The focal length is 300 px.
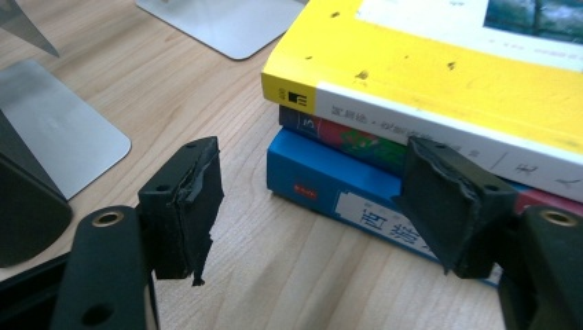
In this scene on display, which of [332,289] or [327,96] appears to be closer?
[327,96]

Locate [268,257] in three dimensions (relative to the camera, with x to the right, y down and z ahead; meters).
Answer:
(-0.010, 0.041, 0.132)

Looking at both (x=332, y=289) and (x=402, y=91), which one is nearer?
(x=402, y=91)

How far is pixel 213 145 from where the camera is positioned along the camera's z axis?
0.10m

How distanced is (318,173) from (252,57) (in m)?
0.13

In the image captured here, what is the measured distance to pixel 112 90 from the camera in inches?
7.72

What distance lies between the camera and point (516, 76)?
0.321 feet

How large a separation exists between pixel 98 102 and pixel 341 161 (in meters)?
0.17

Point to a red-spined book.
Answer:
[358,143]

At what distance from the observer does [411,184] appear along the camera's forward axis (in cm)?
8.9

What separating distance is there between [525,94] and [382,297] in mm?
89

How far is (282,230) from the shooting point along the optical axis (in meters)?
0.14

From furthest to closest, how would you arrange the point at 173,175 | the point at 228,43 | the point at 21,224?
1. the point at 228,43
2. the point at 21,224
3. the point at 173,175

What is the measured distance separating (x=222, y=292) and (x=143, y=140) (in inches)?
3.91

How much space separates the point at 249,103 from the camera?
0.18 m

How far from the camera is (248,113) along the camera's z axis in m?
0.18

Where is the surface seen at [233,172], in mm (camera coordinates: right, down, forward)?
(-31, 4, 158)

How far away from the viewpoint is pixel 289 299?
0.12 meters
